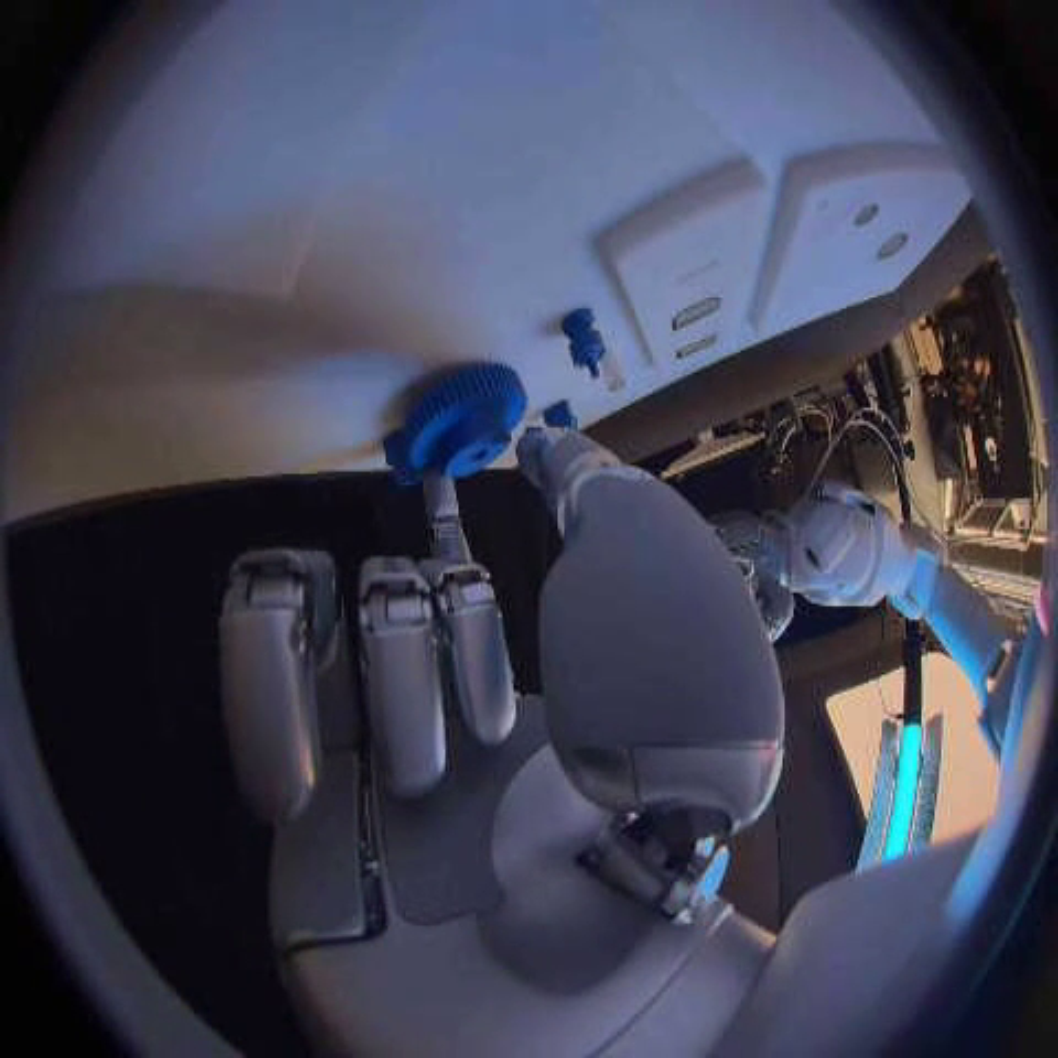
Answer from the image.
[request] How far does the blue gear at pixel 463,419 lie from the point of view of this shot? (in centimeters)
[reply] Around 12.5 centimeters.
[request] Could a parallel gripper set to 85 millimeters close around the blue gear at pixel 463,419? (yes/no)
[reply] Yes
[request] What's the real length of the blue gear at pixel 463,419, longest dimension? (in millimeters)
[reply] Probably 72 millimeters.
